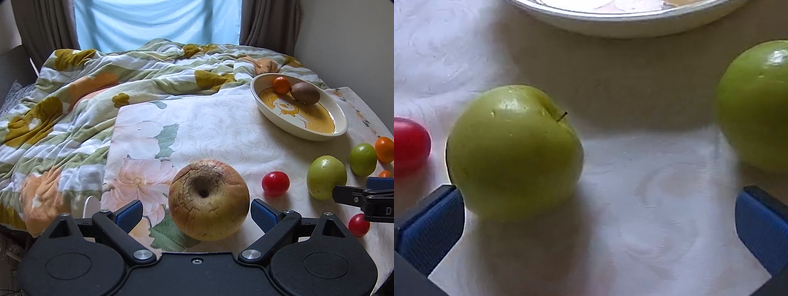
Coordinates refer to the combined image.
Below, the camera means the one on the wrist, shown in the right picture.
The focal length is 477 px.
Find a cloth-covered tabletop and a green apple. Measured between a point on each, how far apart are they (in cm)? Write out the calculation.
Cloth-covered tabletop: at (655, 249), depth: about 17.6 cm
Green apple: at (515, 160), depth: about 16.5 cm
Gap in the image plane: about 6.4 cm
Depth gap = 17.6 - 16.5 = 1.1 cm
Distance = sqrt(gap in the image plane^2 + depth gap^2) = sqrt(6.4^2 + 1.1^2) = 6.5 cm
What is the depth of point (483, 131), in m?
0.168
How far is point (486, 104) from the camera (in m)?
0.175
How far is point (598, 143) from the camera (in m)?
0.211
